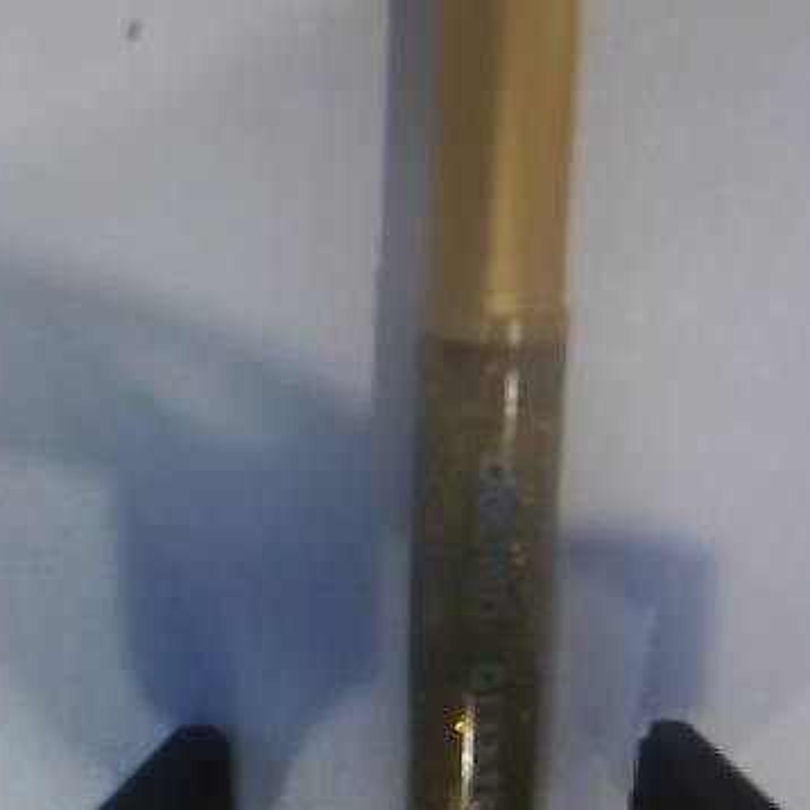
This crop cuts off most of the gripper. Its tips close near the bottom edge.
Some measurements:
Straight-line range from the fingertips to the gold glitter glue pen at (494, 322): 2.1 inches.
